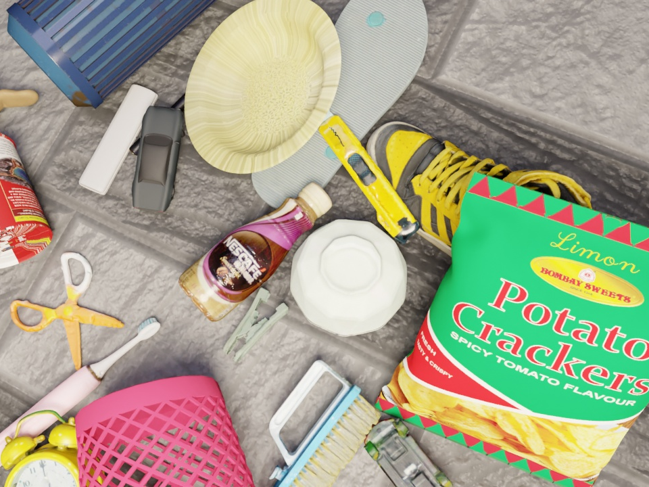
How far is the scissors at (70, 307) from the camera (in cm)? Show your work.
Edge pixels: (17, 326), (86, 259)
Physical span parallel to the image plane ≈ 10.0 cm
Apparent span = √((86 − 17)² + (326 − 259)²) = 96 px
Focal length ≈ 620 px
Depth = focal length × physical span ÷ apparent span = 620 × 10.0 ÷ 96 = 64.6 cm
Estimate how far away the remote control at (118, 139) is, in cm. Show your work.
Edge pixels: (147, 87), (90, 190)
Physical span parallel to the image plane ≈ 12.9 cm
Apparent span = √((147 − 90)² + (190 − 87)²) = 118 px
Depth = focal length × physical span ÷ apparent span = 620 × 12.9 ÷ 118 = 67.8 cm
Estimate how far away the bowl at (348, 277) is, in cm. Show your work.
Edge pixels: (347, 219), (347, 336)
Physical span parallel to the image plane ≈ 11.2 cm
Apparent span = 336 − 219 = 117 px
Depth = focal length × physical span ÷ apparent span = 620 × 11.2 ÷ 117 = 59.4 cm
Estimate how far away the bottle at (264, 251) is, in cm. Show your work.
Edge pixels: (194, 303), (325, 191)
Physical span parallel to the image plane ≈ 16.9 cm
Apparent span = √((325 − 194)² + (303 − 191)²) = 172 px
Depth = focal length × physical span ÷ apparent span = 620 × 16.9 ÷ 172 = 60.9 cm
